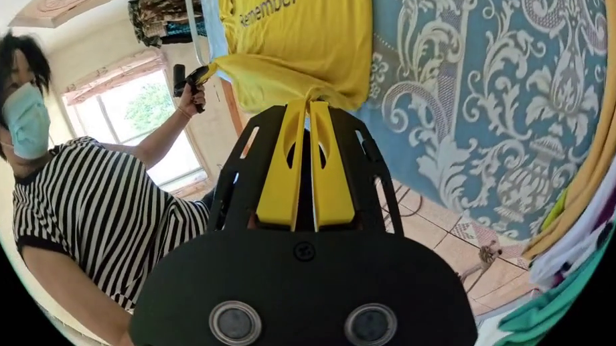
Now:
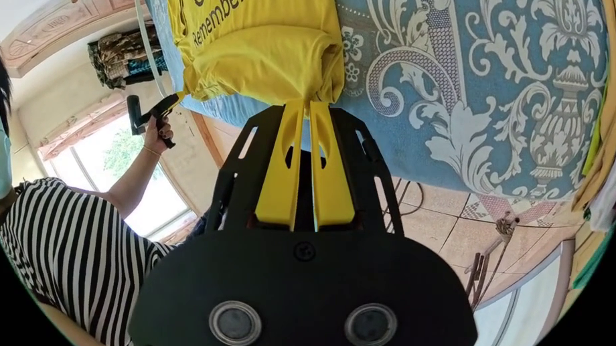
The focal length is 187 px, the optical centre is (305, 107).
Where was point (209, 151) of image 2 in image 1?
[231, 117]
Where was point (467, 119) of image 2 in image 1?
[451, 150]
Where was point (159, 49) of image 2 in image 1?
[200, 15]
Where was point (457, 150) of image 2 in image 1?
[439, 171]
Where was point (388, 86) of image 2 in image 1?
[398, 108]
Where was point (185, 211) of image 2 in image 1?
[198, 169]
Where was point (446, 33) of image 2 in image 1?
[451, 82]
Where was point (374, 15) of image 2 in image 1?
[400, 51]
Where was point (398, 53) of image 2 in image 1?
[412, 86]
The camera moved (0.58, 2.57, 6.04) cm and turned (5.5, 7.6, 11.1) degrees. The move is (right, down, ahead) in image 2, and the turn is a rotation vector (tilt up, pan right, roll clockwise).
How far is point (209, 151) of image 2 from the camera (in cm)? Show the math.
Match in image 1: (231, 117)
Lens distortion: too large to triangulate
Depth ≈ 355.7 cm
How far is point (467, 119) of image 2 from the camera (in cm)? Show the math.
Match in image 1: (451, 150)
Lens distortion: too large to triangulate
Depth ≈ 13.8 cm
